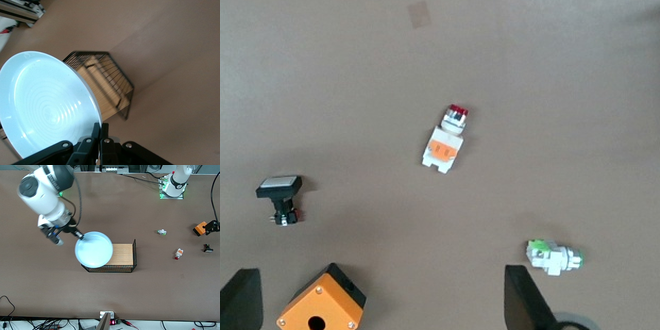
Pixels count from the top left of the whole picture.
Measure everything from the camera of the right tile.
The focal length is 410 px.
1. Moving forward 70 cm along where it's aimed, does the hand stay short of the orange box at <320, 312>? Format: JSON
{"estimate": false}
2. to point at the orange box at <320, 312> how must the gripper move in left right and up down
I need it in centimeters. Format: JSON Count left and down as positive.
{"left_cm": 10.0, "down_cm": 19.6}
